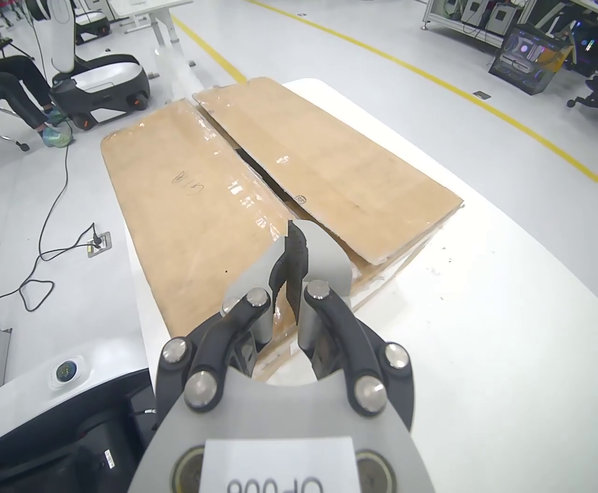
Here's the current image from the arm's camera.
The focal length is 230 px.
Prompt: How far is the box at (x=195, y=210) from me, looking through this camera? In centimeters, please. Spell it out.
Response: nineteen centimetres

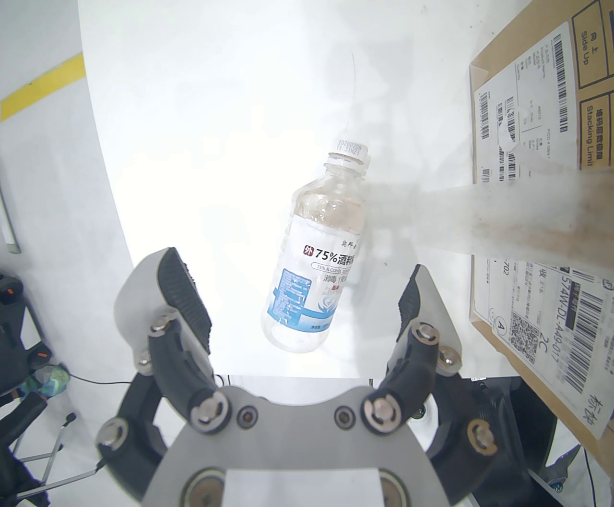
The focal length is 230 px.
Prompt: How far is the counter at (x=215, y=119) from me, looking through this camera? In centimeters, please. Spell it out.
Response: twenty-two centimetres

